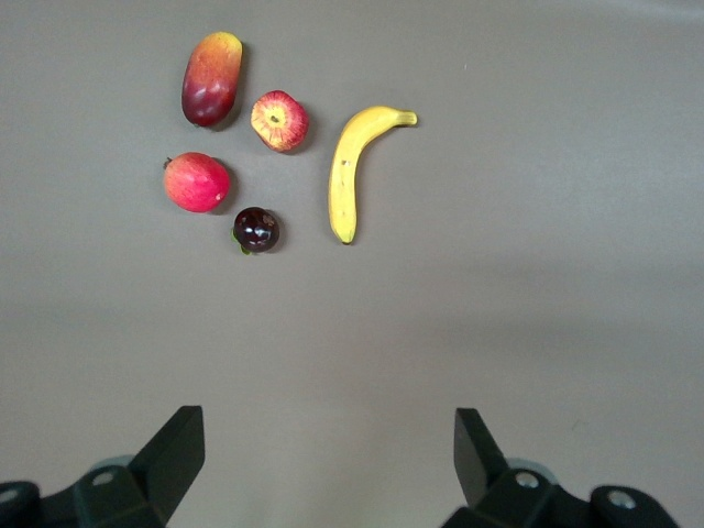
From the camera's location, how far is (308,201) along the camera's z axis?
23.36 inches

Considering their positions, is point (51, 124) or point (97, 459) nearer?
point (51, 124)

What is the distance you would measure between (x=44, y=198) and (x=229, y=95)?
1.047 ft

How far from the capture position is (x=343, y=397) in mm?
630

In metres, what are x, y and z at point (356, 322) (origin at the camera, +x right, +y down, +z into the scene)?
(0.002, 0.078, 0.613)

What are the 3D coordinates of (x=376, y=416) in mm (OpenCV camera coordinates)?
(31, 219, 632)

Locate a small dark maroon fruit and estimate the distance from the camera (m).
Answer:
(255, 229), 0.552 m

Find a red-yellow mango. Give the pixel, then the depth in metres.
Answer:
[210,79], 0.524 metres

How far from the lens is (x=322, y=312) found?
2.013 ft

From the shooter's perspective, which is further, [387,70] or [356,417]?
[356,417]

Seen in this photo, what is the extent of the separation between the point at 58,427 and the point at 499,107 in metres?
0.81

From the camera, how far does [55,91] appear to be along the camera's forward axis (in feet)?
1.93

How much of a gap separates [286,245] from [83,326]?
33.4 cm

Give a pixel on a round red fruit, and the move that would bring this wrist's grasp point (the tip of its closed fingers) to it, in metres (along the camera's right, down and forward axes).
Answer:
(197, 182), offset (-0.187, -0.171, 0.367)

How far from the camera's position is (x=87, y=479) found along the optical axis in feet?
0.34

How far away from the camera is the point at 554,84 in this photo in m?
0.56

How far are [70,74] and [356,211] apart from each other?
438 millimetres

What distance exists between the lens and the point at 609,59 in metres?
0.55

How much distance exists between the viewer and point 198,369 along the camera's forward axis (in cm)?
63.4

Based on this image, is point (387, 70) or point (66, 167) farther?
point (66, 167)
